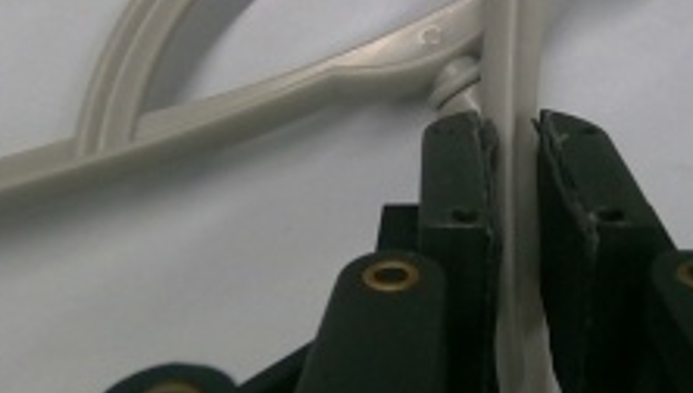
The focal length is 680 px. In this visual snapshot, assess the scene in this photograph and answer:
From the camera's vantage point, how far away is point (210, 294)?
117mm

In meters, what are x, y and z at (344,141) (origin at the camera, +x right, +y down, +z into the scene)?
(0.000, -0.010, 0.117)

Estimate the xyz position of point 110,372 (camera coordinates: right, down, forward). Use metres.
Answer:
(-0.036, 0.027, 0.115)

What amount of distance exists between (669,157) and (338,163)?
0.06m

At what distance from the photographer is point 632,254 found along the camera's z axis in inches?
2.75

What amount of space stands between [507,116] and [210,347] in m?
0.06

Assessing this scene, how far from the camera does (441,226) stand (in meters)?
0.07

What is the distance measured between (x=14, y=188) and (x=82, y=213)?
0.01 m

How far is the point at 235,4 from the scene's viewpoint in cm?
13.0

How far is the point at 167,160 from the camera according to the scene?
12.0 cm

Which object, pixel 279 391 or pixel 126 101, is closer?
pixel 279 391

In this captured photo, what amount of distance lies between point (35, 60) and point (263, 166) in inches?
1.82

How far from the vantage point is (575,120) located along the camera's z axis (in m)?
0.09

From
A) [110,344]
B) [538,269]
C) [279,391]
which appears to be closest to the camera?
[279,391]

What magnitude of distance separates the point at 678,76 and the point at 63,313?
0.12 meters

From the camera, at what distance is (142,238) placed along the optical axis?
119mm

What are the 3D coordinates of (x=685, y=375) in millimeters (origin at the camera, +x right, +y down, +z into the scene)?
(30, 16, 59)

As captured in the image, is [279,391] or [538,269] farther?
[538,269]

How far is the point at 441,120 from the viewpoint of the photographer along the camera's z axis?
0.10m

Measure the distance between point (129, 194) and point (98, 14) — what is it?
0.119ft

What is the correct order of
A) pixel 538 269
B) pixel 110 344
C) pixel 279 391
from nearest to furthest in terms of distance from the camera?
1. pixel 279 391
2. pixel 538 269
3. pixel 110 344

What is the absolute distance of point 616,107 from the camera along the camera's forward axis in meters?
0.12

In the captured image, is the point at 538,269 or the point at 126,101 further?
the point at 126,101
